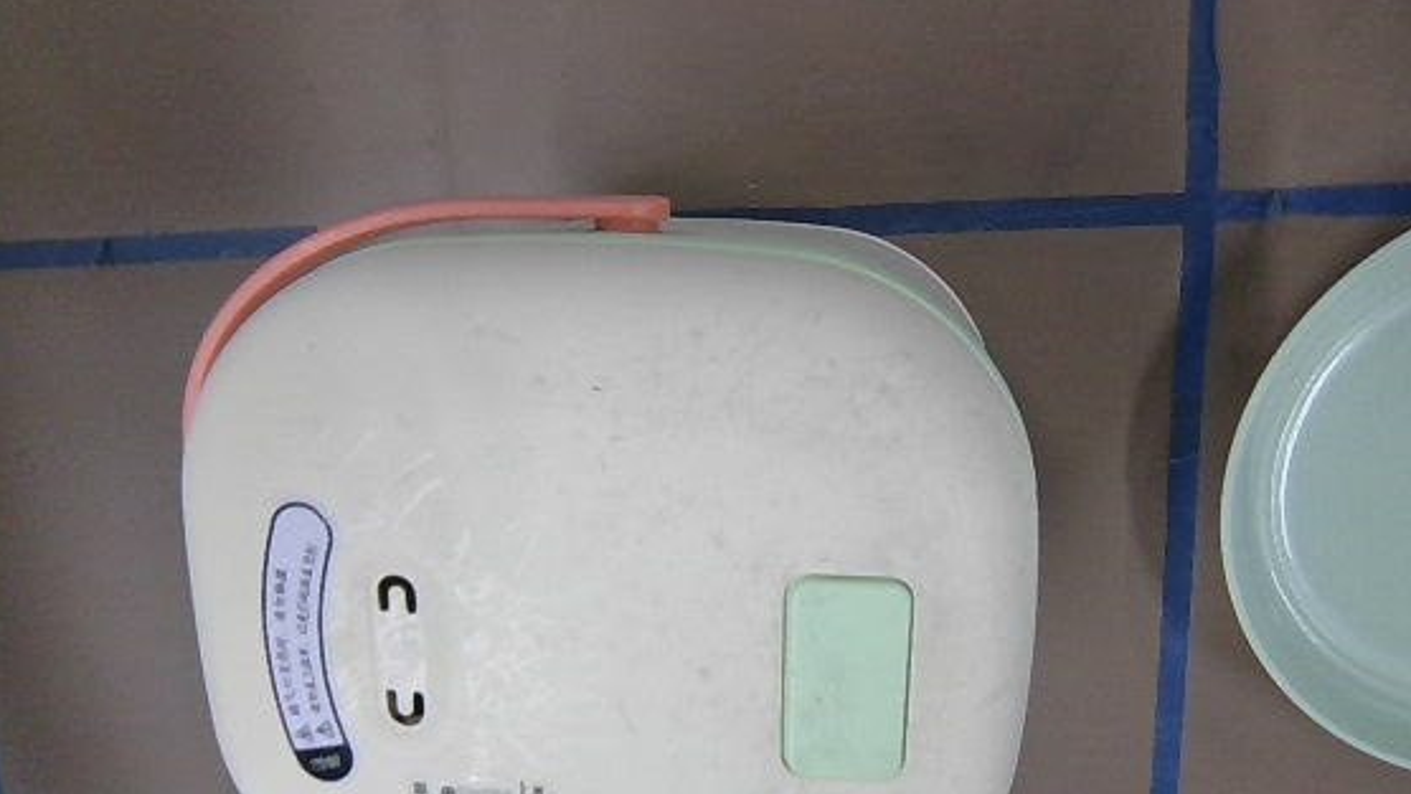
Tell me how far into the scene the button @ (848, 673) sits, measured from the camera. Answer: Looks like 241 mm.
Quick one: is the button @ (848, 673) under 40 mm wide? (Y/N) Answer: Y
